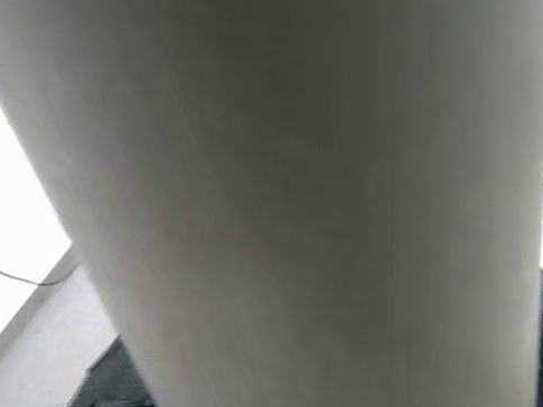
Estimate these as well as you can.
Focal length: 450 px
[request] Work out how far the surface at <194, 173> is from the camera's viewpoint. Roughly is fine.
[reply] Looks like 5 centimeters.
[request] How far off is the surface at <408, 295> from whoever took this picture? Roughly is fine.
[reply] Its depth is about 5 centimeters.
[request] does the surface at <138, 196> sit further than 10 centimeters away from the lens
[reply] nope
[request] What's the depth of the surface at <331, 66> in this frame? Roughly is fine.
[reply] About 4 centimeters from the camera.
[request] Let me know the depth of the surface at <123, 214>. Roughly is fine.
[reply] That's 5 centimeters.
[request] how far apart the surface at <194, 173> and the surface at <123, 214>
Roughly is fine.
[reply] I get 1 centimeter.
